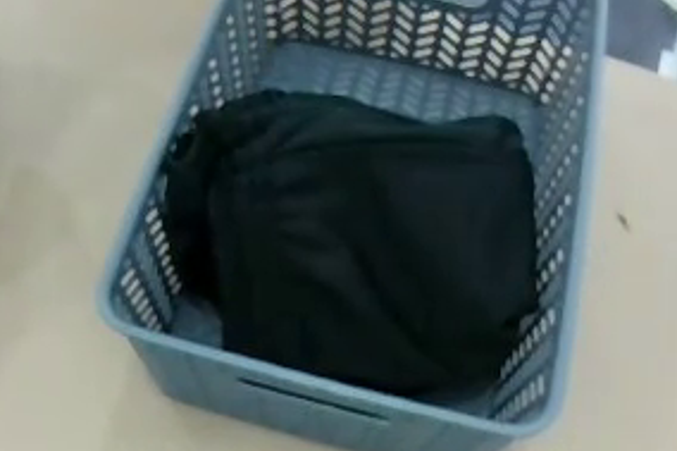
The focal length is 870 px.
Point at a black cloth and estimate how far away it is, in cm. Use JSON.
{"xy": [358, 237], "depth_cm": 42.7}
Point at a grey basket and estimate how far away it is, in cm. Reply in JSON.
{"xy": [406, 20], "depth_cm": 55.6}
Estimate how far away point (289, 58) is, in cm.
59.9
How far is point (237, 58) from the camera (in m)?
0.53
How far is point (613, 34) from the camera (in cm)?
168.7
